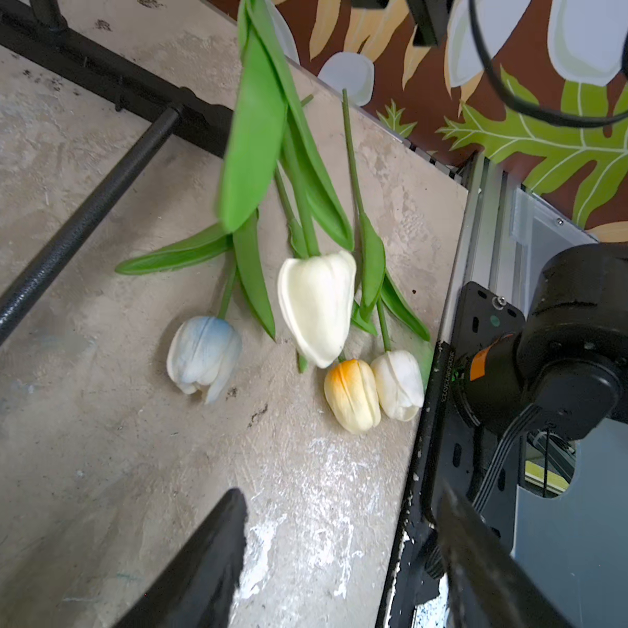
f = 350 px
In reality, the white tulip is 3.2 cm wide.
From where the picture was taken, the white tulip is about 15.0 cm away.
